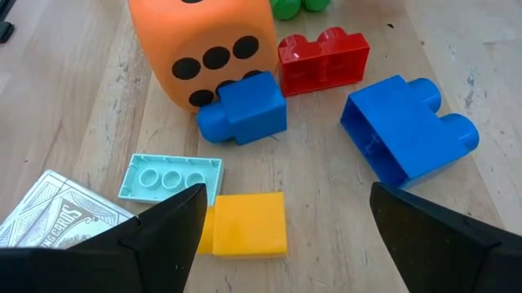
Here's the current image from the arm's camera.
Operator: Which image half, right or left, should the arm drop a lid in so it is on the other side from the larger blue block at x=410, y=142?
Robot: left
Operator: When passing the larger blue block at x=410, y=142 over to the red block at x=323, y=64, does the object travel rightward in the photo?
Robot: no
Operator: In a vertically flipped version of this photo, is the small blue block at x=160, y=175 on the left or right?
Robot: left
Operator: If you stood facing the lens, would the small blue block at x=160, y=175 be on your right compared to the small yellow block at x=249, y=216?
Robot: yes
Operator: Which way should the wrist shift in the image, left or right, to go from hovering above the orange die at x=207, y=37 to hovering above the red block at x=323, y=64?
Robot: right
